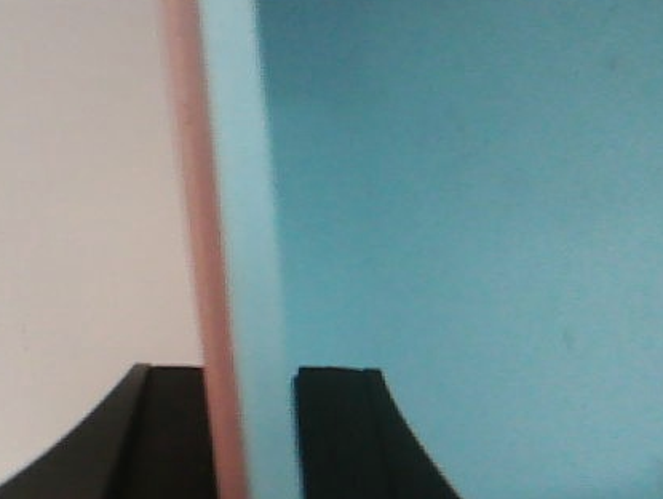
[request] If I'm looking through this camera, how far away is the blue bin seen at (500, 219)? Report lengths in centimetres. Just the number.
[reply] 20.2
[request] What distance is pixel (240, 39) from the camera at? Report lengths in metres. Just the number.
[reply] 0.086
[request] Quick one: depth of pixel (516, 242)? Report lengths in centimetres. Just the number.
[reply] 20.2
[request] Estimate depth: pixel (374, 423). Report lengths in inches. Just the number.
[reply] 3.8
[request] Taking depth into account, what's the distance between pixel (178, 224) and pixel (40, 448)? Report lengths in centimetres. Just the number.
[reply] 8.9
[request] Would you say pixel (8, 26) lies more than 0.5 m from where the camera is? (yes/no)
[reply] no
